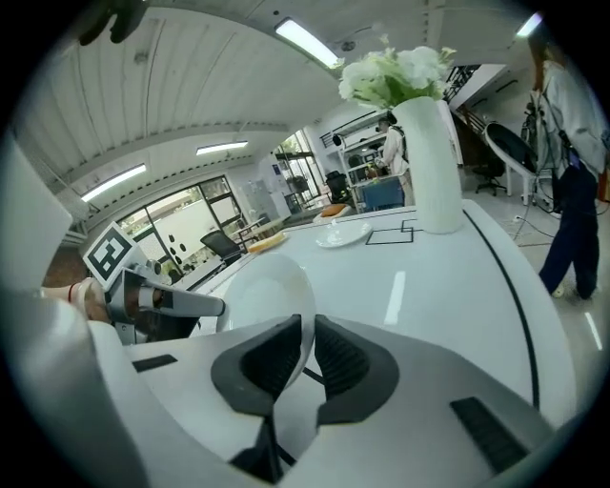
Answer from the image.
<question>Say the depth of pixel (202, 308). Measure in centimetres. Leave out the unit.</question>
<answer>14</answer>
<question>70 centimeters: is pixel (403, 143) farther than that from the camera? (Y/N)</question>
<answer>Y</answer>
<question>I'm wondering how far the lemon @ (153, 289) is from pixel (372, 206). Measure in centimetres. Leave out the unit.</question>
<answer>No lemon in view</answer>
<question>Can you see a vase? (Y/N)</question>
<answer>Y</answer>
